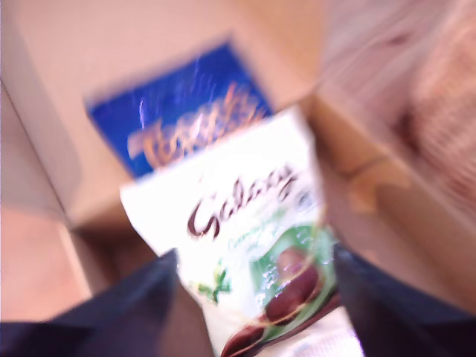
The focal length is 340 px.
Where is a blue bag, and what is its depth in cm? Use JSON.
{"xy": [187, 111], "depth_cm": 21.6}
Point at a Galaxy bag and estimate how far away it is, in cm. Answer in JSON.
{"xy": [253, 238], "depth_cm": 20.2}
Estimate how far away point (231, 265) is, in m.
0.196
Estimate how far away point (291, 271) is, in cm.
20.3
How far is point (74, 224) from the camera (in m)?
0.201
